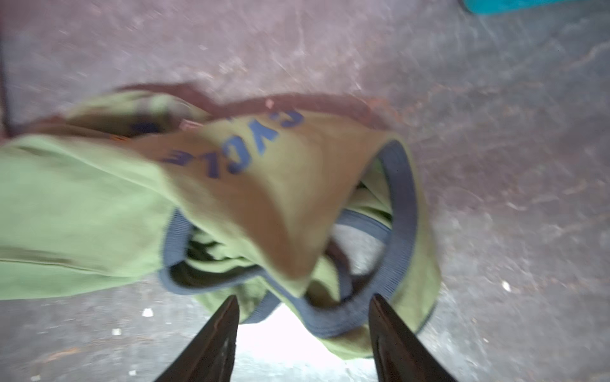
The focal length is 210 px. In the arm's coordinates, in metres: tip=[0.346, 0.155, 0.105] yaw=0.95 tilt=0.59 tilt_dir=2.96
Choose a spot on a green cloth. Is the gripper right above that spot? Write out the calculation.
Green cloth: pixel (261, 178)
Spot straight below the gripper: (326, 260)
Offset right in the image ≈ -0.037 m
Offset up in the image ≈ 0.058 m
Image right, in the arm's axes = (cos(yaw), sin(yaw)) = (cos(0.95), sin(0.95)) = (0.582, 0.813)
Image up, in the arm's axes = (-sin(yaw), cos(yaw)) = (-0.813, 0.582)
Move = offset right × image right + offset up × image up = -0.037 × (0.582, 0.813) + 0.058 × (-0.813, 0.582) = (-0.069, 0.004) m
New position = tip + move = (0.346, 0.155) + (-0.069, 0.004) = (0.277, 0.159) m
Length of the move = √((-0.069)² + 0.004²) = 0.069 m
Lined up (within 0.02 m)? 0.069 ≥ 0.02, so no
